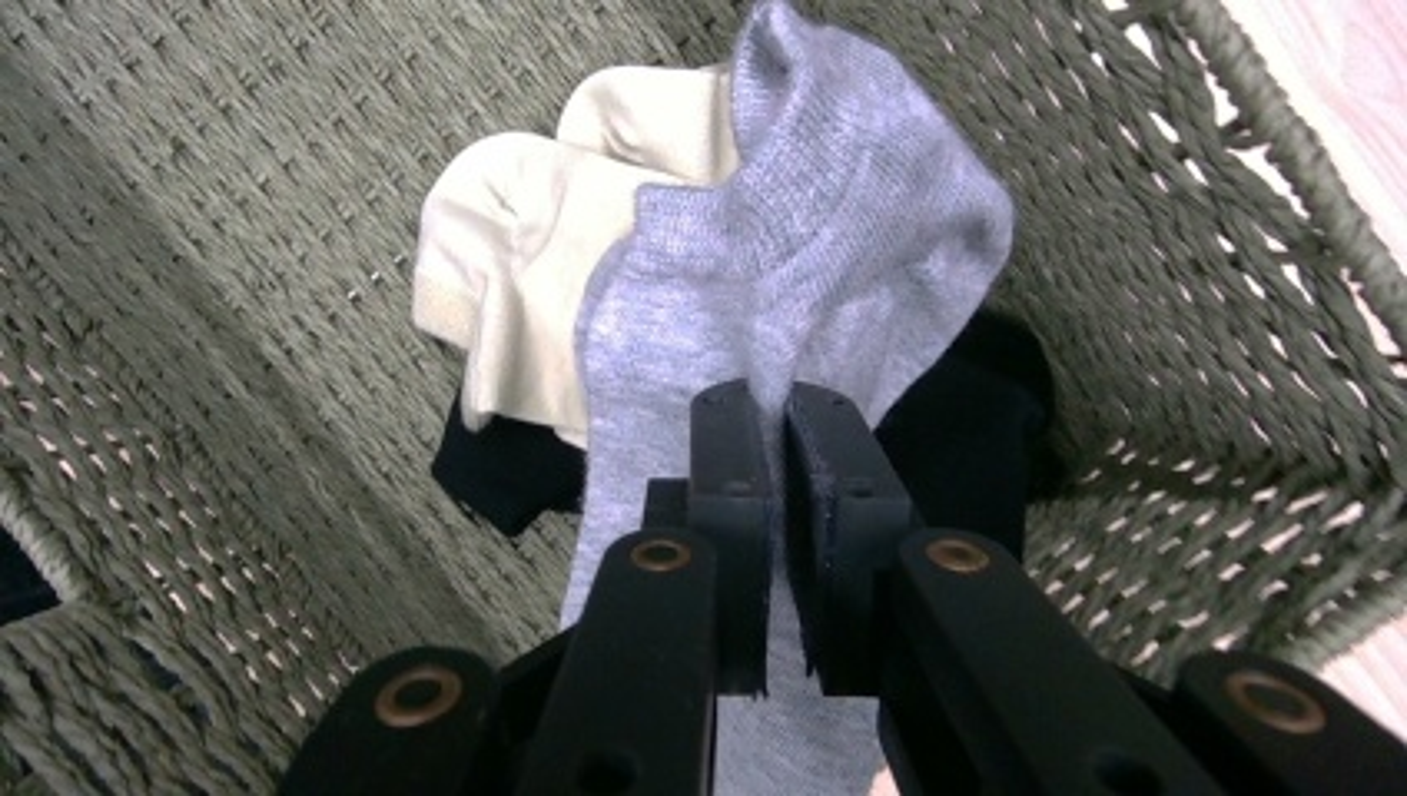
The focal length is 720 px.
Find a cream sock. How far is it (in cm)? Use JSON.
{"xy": [529, 203], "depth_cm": 21.6}
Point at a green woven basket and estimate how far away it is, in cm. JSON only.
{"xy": [230, 137], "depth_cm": 23.1}
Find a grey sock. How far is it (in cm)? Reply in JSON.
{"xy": [808, 273], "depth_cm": 11.4}
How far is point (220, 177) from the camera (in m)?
0.231
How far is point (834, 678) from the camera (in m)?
0.081
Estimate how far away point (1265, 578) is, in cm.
14.5
